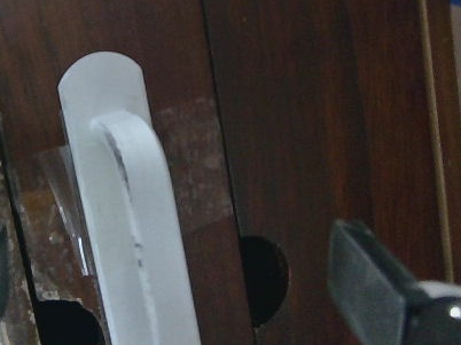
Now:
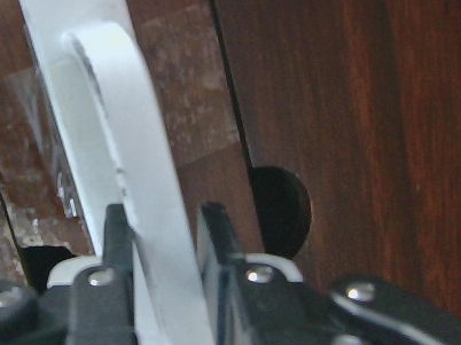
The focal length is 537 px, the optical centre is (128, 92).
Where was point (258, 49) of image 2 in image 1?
[252, 135]
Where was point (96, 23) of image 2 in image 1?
[123, 114]
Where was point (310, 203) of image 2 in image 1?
[289, 270]
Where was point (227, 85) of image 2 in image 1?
[225, 166]
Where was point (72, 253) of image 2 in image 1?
[83, 308]
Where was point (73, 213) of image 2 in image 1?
[88, 272]
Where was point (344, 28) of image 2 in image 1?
[326, 120]
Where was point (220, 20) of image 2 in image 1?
[222, 109]
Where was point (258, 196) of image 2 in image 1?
[245, 262]
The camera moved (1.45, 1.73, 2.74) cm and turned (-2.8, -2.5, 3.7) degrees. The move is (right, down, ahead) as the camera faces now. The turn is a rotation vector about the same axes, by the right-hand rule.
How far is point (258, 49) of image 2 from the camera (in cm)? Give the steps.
In image 1: (252, 135)
Lens distortion: small
Without the rotation = (252, 135) rotated by (2.8, 2.5, -3.7) degrees = (278, 100)
Disparity in y = 100 - 49 = 51 px
Pixels from centre = 100 - 92 = 8 px
Depth = (focal length * move down - pixels from centre * move ahead) / disparity = (537 * 1.73 - 8 * 2.74) / 51 = (929.01 - 21.92) / 51 = 907.09 / 51 = 17.8 cm
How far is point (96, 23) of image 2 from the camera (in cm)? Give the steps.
In image 1: (123, 114)
Lens distortion: small
Without the rotation = (123, 114) rotated by (2.8, 2.5, -3.7) degrees = (147, 87)
Disparity in y = 87 - 23 = 64 px
Pixels from centre = 87 - 92 = -5 px
Depth = (focal length * move down - pixels from centre * move ahead) / disparity = (537 * 1.73 - (-5) * 2.74) / 64 = (929.01 - (-13.7)) / 64 = 942.71 / 64 = 14.7 cm
